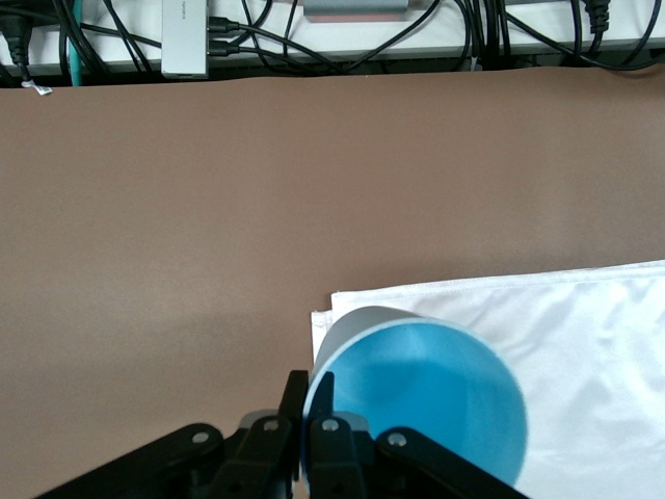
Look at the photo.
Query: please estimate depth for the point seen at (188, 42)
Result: roughly 35.3 cm
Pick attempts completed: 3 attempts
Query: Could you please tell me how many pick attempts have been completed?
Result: 3 attempts
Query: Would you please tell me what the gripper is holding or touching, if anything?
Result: The gripper has its fingers at the rim of a cup with a blue inside.
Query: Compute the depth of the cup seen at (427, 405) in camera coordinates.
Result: roughly 19.0 cm
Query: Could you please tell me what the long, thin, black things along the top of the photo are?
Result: They are cables.
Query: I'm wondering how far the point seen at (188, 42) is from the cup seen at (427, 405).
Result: roughly 35.2 cm
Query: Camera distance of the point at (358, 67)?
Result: roughly 38.4 cm
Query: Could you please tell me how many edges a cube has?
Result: 12 edges
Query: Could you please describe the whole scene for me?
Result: A black gripper is at the edge of a cup with a blue inside, above a plain brown surface. A white cloth lies on the right, partly behind the cup. Along the top there are many black cables and a few plugs and devices on a white surface.
